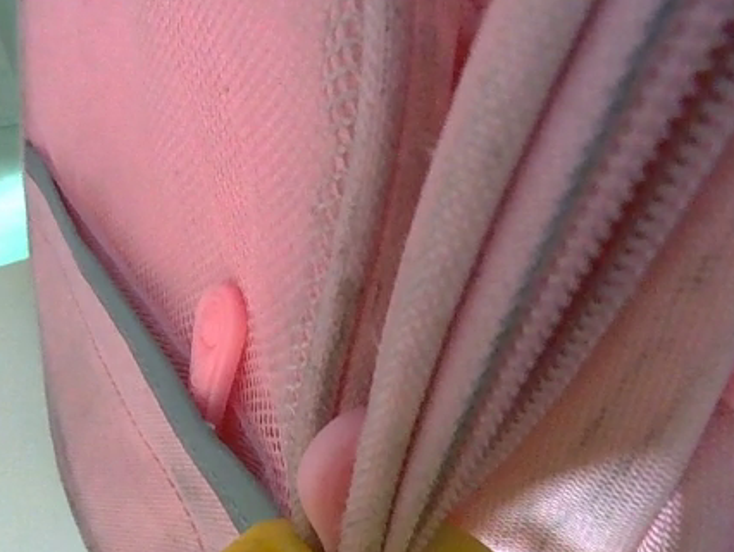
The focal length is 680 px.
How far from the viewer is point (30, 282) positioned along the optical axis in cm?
63.9

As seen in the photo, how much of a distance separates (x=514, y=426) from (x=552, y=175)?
0.095 feet

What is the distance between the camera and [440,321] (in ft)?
0.224

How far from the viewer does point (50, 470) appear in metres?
0.673

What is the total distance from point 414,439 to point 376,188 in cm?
3.0

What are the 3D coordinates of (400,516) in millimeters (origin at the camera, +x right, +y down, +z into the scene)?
(4, 27, 73)

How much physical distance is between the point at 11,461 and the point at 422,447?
0.699 meters

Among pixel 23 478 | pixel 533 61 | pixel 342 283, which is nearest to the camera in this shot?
pixel 533 61

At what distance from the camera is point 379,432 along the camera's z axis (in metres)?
0.072

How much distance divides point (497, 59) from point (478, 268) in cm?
1.9

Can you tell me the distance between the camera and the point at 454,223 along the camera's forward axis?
2.57 inches

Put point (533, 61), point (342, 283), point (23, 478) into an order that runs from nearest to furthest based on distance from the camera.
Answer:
point (533, 61), point (342, 283), point (23, 478)

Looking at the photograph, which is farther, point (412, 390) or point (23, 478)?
point (23, 478)

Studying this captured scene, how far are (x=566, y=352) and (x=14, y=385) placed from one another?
681 mm

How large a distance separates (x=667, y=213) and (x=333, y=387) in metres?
0.046

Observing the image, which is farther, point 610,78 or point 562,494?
point 562,494

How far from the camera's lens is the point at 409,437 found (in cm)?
7.2

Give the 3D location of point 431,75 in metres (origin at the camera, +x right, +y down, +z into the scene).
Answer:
(0.007, -0.023, 0.079)

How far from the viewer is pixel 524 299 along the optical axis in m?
0.067

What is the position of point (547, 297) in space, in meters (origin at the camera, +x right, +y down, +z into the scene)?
(0.018, 0.002, 0.068)

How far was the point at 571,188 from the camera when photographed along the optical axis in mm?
63

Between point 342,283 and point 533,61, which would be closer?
point 533,61

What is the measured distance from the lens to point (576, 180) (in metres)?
0.063
